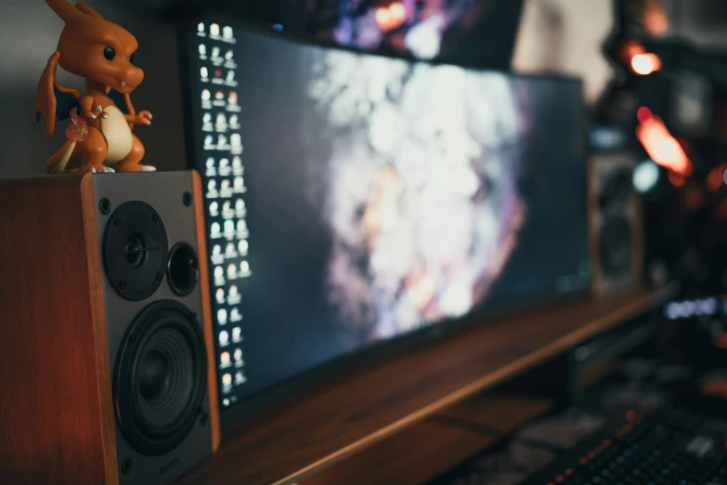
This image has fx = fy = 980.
the wooden speaker cabinet located at (614, 224)–the spot at pixel (142, 312) distance = 0.92 metres.
the spot at pixel (392, 60)-the wooden speaker cabinet located at (614, 224) closer to camera = The spot at pixel (392, 60).
the spot at pixel (392, 60) ↔ the spot at pixel (704, 157) distance = 0.78 metres.
